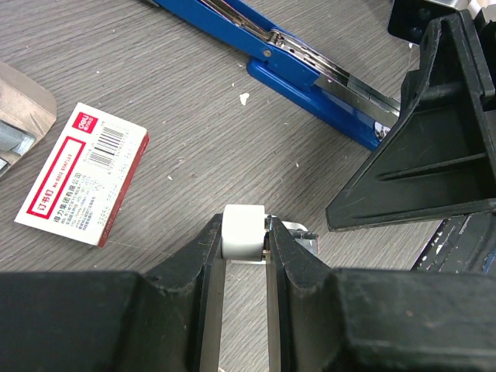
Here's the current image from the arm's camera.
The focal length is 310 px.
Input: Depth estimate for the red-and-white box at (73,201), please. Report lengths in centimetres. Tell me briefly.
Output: Close to 14.8 centimeters.
